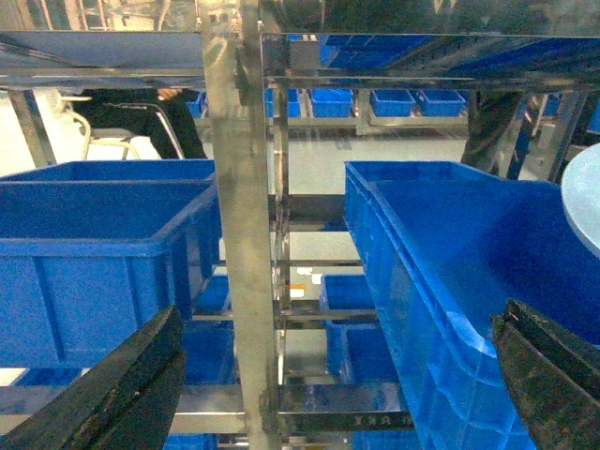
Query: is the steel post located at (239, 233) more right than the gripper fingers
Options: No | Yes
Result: No
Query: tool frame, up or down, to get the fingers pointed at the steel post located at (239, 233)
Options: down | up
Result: down
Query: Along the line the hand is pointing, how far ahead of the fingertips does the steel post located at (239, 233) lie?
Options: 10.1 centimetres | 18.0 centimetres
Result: 18.0 centimetres
